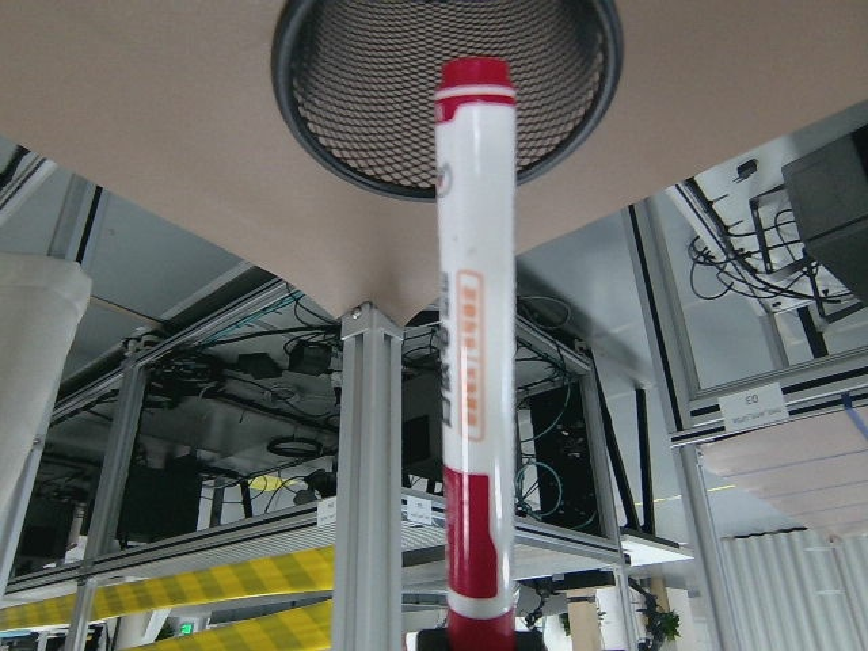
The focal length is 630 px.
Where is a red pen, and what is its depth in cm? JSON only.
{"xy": [475, 341], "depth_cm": 11.4}
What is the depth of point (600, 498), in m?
2.189
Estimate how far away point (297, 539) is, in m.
1.360
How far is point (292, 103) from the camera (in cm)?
17.0
